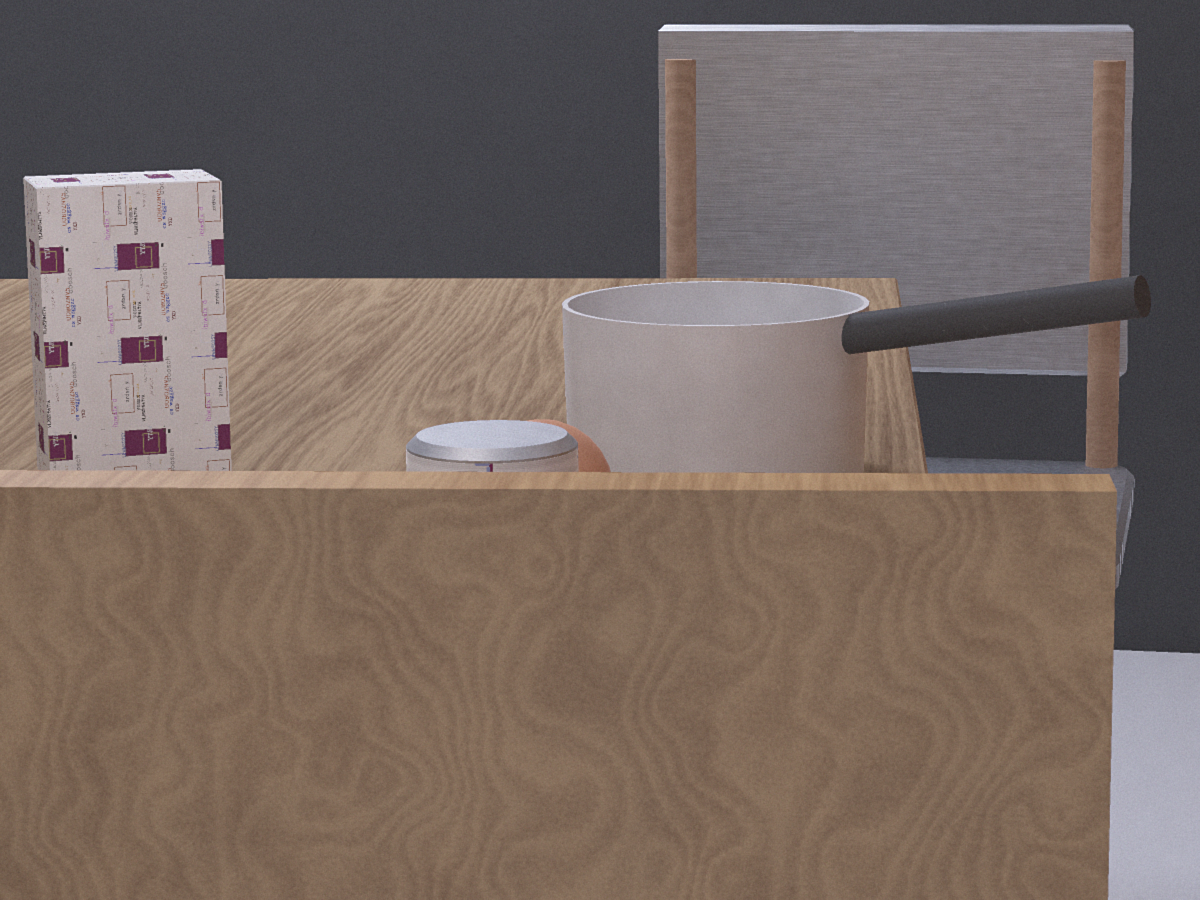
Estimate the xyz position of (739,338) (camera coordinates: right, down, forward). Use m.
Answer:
(0.073, -0.059, 1.611)

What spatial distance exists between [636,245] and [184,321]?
2.286m

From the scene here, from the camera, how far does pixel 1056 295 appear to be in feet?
5.169

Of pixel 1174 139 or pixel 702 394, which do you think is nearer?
pixel 702 394

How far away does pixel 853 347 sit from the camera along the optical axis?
5.389ft

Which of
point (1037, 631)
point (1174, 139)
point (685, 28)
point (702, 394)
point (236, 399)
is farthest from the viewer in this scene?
point (1174, 139)

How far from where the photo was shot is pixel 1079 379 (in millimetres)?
3828

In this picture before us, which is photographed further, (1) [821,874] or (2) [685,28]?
(2) [685,28]

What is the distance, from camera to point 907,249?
2.733 metres

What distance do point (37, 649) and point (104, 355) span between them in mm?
925

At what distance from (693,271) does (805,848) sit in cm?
206.1

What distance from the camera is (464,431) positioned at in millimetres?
1181

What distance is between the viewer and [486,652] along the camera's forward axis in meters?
0.722

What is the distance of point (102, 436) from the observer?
5.407ft

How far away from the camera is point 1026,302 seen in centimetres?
158.4

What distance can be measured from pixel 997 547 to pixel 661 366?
3.007 feet

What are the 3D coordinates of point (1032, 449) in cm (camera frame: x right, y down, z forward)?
(54.5, -0.1, 385.7)
